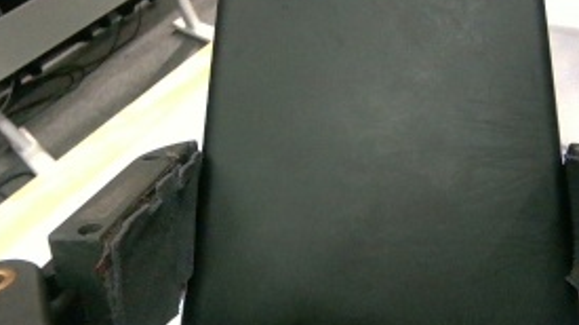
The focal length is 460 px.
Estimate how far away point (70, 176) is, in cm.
42.5
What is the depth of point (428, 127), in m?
0.09
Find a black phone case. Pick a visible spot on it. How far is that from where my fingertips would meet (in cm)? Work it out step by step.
Where the fingertips would meet: at (375, 185), depth ≈ 11.4 cm
Black phone case: at (382, 296), depth ≈ 8.0 cm
Forward = object depth - fingertip depth = 8.0 - 11.4 = -3.4 cm
Right of the fingertips ≈ -0.2 cm
Down from the fingertips ≈ 1.7 cm
Straight-line distance = √(forward² + right² + down²) = √((-3.4)² + (-0.2)² + 1.7²) = 3.8 cm
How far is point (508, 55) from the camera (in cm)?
9.2
